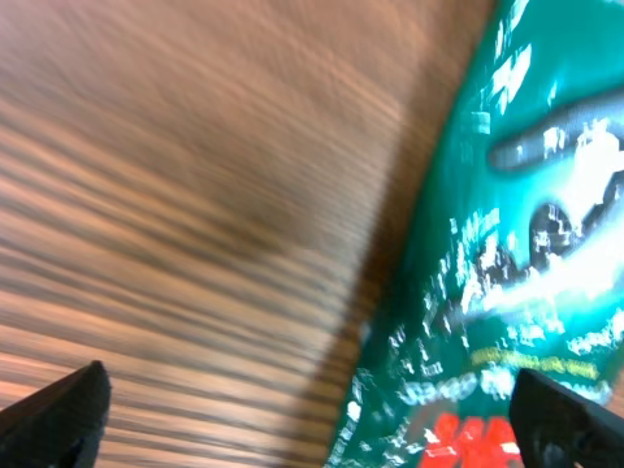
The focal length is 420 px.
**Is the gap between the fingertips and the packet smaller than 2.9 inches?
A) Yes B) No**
B

